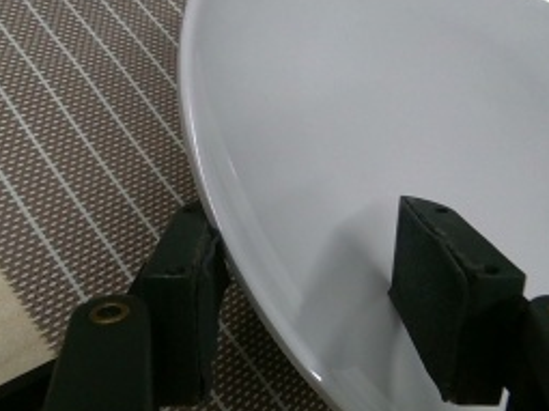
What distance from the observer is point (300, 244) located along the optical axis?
0.325 feet

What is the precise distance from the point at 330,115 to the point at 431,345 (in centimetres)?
6.9

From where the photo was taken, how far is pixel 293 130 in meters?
0.117

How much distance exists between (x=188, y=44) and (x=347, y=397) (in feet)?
0.247

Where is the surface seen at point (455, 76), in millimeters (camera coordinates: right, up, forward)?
(65, 47, 169)

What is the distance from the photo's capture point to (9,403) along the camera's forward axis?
2.51 inches

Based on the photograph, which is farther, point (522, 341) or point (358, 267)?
point (358, 267)

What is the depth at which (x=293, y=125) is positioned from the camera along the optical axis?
0.118m

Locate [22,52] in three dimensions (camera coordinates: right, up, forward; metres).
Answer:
(-0.082, 0.050, 0.152)

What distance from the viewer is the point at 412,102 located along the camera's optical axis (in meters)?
0.154

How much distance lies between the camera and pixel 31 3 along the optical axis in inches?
6.48

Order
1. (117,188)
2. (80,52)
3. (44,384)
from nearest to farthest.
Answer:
(44,384)
(117,188)
(80,52)

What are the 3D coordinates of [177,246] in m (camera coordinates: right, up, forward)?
(-0.017, -0.007, 0.080)

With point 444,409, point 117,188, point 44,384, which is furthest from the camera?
point 117,188

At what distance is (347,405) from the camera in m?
0.078

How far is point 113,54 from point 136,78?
0.50 inches

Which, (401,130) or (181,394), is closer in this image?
(181,394)

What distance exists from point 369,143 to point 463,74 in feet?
0.214

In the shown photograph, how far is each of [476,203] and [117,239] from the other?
10.7cm

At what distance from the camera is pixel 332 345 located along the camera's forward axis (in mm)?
89

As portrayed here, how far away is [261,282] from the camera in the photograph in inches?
3.45

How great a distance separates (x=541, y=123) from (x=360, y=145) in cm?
9.0

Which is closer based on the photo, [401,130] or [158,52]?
[401,130]
